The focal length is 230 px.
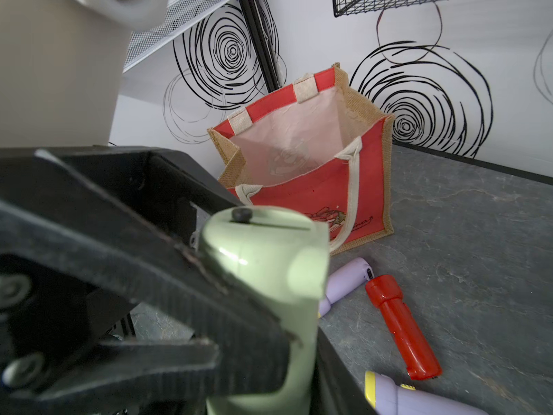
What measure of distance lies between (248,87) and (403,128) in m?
0.477

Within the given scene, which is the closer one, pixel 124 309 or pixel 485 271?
pixel 124 309

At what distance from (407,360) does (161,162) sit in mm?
363

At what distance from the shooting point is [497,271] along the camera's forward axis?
1.200ft

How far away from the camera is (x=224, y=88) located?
28.10 inches

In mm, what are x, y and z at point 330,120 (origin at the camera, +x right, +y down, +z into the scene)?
(104, -158, 463)

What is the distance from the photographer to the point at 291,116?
1.478 feet

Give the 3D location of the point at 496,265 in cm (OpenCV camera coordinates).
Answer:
(32.2, 7.9, 37.1)

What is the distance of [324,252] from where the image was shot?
0.192ft

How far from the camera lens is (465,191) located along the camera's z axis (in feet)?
1.502

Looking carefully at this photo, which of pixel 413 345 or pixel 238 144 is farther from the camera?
pixel 238 144

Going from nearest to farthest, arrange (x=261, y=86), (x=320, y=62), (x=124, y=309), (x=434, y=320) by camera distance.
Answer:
1. (x=124, y=309)
2. (x=434, y=320)
3. (x=320, y=62)
4. (x=261, y=86)

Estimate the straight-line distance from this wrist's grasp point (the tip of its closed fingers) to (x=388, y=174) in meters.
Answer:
0.327

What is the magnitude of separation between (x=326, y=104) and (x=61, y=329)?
46.0 cm

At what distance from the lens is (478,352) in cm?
31.7

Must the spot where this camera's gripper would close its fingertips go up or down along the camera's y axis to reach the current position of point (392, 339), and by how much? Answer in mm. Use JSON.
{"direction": "down", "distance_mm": 127}

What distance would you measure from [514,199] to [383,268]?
0.241 m

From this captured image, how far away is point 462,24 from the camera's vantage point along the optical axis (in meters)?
0.413

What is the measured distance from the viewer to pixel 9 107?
6.2cm

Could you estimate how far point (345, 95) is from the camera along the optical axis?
0.368 m

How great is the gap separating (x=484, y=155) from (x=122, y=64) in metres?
0.636

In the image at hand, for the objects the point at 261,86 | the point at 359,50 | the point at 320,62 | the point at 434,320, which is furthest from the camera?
the point at 261,86

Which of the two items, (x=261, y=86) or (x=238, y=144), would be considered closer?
(x=238, y=144)

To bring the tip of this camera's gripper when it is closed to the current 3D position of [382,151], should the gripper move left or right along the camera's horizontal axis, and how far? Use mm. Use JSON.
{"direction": "right", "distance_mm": 145}

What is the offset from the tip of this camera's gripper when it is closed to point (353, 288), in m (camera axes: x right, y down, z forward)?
(0.131, 0.073, 0.295)

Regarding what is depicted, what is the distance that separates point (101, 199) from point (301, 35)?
75.1cm

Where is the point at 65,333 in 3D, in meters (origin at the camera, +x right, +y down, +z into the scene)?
(-0.058, 0.032, 0.059)
